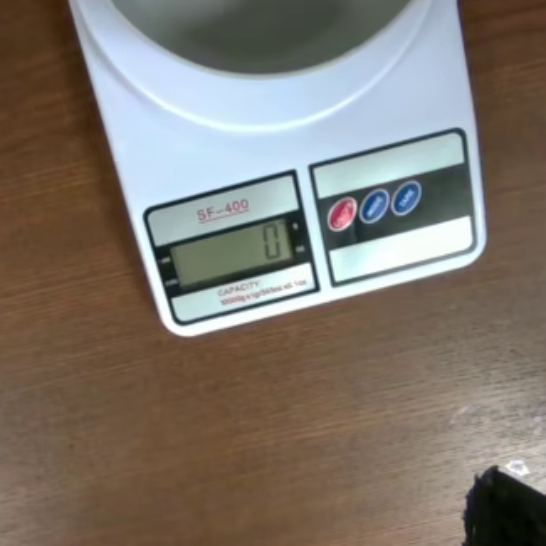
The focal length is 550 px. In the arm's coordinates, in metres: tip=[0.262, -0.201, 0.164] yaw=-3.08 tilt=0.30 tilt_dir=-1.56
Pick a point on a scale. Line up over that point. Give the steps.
Scale: pixel (271, 219)
Going straight down, the gripper lands at: (214, 324)
Error right in the picture ≈ 0.024 m
Error up in the picture ≈ 0.049 m
Picture right, in the arm's axes = (cos(yaw), sin(yaw)) = (cos(-3.08), sin(-3.08)) = (-0.998, -0.062)
Picture up, in the arm's axes = (-sin(yaw), cos(yaw)) = (0.062, -0.998)
Move = error right · picture right + error up · picture up = 0.024 · (-0.998, -0.062) + 0.049 · (0.062, -0.998) = (-0.021, -0.050) m
Goal = tip + move = (0.262, -0.201) + (-0.021, -0.050) = (0.241, -0.251) m
Length of the move = √((-0.021)² + (-0.050)²) = 0.054 m
Lined up before moving (within 0.02 m)? 0.054 ≥ 0.02, so no
